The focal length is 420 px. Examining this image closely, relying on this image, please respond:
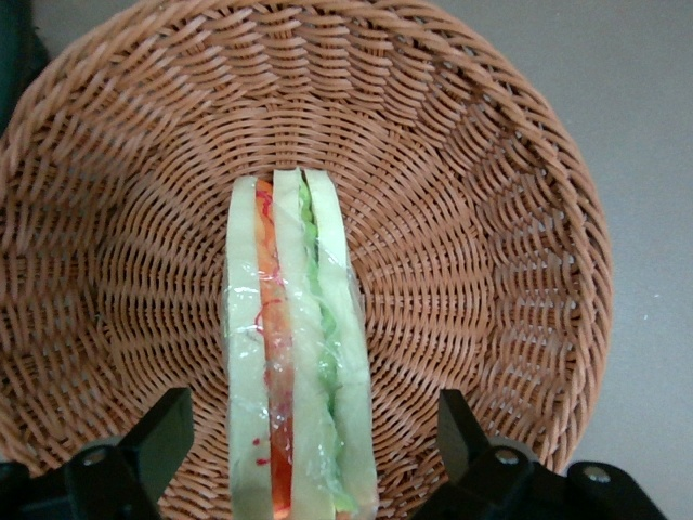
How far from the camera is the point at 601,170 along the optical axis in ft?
0.78

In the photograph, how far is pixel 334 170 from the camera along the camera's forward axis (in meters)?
0.22

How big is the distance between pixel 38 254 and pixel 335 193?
0.490 feet

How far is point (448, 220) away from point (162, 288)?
0.16 metres

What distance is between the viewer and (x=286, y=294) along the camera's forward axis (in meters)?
0.15

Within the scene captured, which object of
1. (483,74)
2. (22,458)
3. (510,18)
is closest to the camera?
(483,74)

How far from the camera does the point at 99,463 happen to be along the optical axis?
104 mm

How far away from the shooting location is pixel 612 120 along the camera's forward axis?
23.6 cm

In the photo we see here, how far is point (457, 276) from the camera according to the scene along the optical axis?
22.8 centimetres

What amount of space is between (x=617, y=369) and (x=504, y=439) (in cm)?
15.1

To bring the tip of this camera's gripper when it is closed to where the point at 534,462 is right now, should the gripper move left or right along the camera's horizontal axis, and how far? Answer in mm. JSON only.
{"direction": "right", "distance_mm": 63}

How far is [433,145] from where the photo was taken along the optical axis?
0.720 ft

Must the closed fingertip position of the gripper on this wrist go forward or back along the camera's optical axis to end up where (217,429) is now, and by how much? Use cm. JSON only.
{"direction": "forward", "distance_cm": 7.1}

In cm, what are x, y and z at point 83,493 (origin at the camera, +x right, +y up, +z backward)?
(-5.9, -5.1, -9.3)

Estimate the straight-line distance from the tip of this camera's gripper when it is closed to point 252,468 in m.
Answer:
0.04

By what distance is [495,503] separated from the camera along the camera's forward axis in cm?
8.7

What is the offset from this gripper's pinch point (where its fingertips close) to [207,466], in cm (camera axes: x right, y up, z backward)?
(-6.7, -6.0, -7.0)

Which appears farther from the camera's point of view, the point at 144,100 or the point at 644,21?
the point at 644,21

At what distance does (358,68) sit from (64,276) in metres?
0.18

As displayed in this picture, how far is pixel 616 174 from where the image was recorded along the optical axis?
23.9cm

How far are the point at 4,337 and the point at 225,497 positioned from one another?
0.450 feet

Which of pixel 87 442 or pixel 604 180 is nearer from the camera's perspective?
pixel 87 442

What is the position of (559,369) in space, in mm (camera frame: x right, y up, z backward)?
(98, -49, -195)

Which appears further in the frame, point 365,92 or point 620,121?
point 620,121

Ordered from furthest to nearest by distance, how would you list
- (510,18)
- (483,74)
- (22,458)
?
(510,18) > (22,458) > (483,74)

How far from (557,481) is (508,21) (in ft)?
0.76

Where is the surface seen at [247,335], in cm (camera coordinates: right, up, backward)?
(-3.6, -2.4, -14.7)
